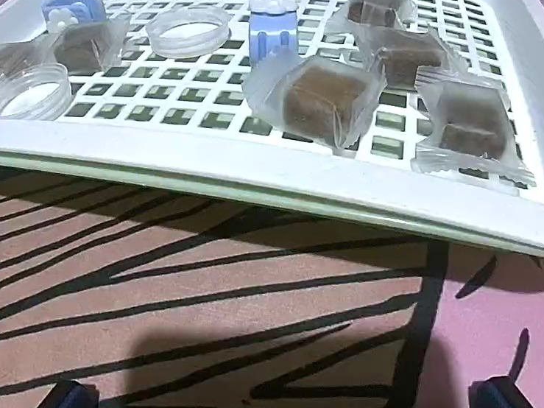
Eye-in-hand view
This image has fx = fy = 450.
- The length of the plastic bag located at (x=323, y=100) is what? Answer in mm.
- ~47 mm
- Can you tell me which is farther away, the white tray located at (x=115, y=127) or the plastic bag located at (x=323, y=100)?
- The plastic bag
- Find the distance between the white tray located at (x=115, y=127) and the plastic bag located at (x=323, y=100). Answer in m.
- ~0.068 m
